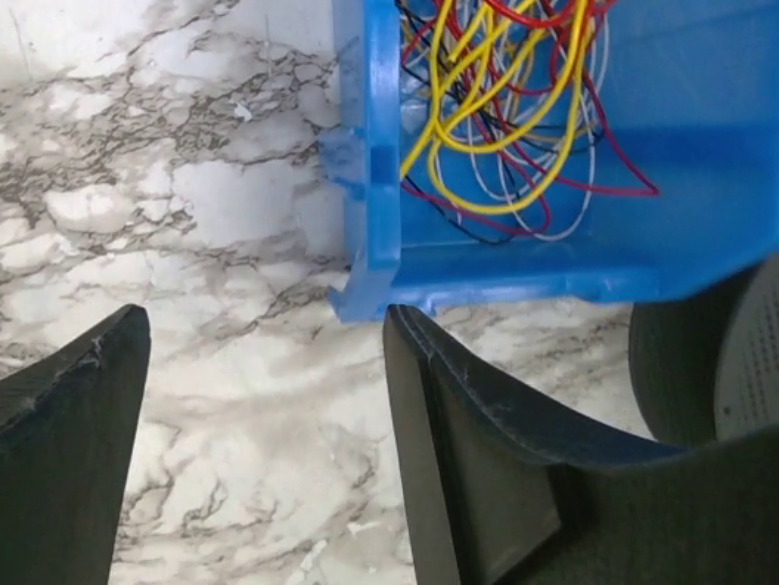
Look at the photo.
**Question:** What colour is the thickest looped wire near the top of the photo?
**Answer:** Yellow.

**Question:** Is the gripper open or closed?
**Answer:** Open.

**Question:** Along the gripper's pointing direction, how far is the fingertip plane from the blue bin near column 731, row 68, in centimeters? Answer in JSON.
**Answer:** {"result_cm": 11.0}

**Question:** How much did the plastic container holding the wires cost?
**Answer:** Can't tell from the photo.

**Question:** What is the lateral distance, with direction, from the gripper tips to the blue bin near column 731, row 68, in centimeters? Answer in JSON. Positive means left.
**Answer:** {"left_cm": -16.3}

